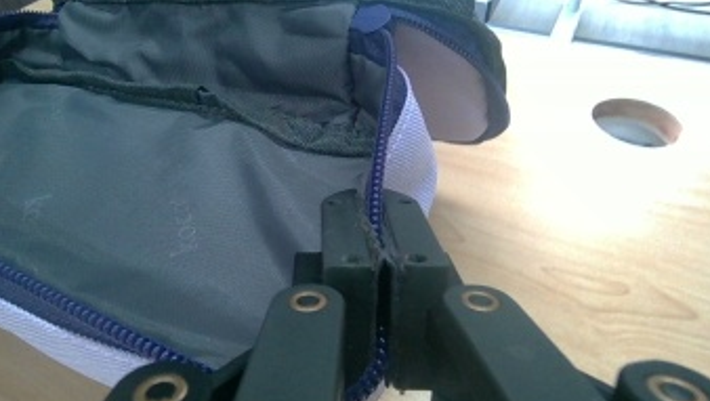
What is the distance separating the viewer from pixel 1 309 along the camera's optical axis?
91 mm

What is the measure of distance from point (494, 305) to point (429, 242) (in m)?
0.016

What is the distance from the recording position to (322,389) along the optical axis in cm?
5.3

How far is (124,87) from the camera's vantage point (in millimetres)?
176

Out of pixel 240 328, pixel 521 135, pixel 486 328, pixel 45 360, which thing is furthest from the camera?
pixel 521 135

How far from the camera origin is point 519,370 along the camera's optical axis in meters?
0.057

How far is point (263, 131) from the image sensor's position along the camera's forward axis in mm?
161

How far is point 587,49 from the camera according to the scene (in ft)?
1.147

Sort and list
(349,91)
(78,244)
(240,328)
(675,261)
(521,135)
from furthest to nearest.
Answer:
(521,135)
(675,261)
(349,91)
(78,244)
(240,328)

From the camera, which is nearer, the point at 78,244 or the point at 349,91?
the point at 78,244

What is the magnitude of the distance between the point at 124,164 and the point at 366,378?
4.53 inches

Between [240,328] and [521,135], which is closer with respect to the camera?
[240,328]

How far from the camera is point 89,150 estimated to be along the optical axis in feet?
0.510

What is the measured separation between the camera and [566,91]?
313 mm

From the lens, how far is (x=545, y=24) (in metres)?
1.572

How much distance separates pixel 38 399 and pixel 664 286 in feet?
0.891

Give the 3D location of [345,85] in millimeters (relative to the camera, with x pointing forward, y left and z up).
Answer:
(162, 4, 41)

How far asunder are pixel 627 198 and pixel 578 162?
0.032 m

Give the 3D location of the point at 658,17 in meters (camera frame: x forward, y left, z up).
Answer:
(1.533, -0.980, 0.593)

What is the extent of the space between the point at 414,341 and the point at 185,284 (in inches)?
2.22

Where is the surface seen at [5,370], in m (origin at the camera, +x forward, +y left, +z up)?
(0.185, 0.150, -0.073)

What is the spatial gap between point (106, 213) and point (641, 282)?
0.220 metres

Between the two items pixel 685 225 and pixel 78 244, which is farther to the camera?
pixel 685 225
